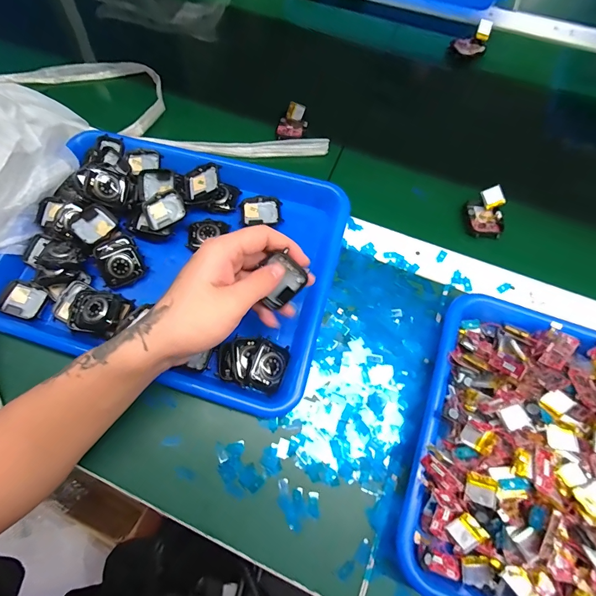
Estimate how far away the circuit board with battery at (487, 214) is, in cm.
38.5
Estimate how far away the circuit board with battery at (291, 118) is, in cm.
43.7
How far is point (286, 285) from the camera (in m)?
0.279
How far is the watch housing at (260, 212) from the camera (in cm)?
39.4
